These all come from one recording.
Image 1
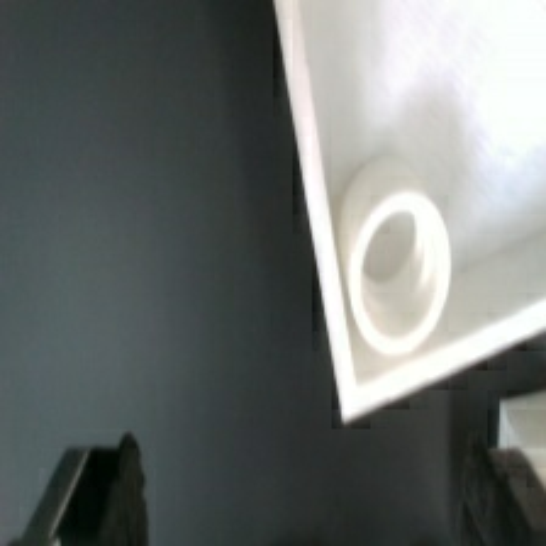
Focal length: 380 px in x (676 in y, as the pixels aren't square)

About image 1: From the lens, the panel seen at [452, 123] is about 14.7 centimetres away.
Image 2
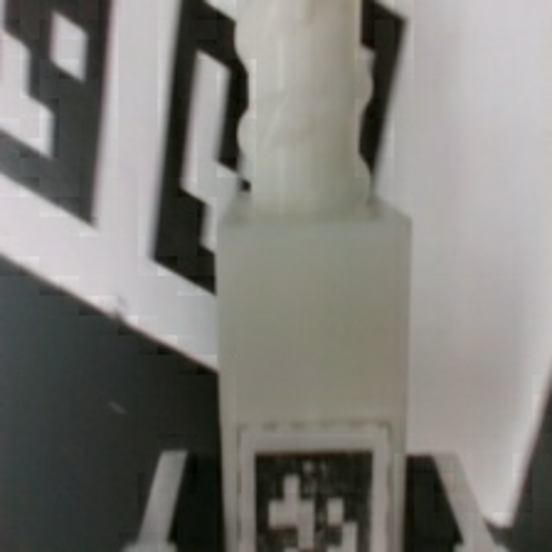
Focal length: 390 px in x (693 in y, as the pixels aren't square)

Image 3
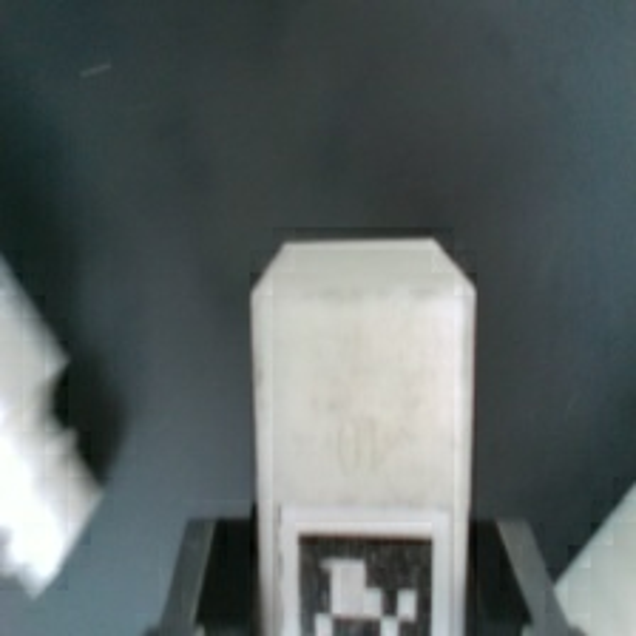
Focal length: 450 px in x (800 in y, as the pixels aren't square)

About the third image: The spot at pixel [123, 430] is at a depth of 15.7 centimetres.
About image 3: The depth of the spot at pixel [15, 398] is 14.3 centimetres.
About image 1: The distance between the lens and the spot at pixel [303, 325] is 16.7 centimetres.
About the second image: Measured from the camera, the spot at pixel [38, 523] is 10.7 centimetres away.
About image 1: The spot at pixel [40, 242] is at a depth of 15.8 centimetres.
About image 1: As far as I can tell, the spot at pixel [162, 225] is 15.7 centimetres from the camera.
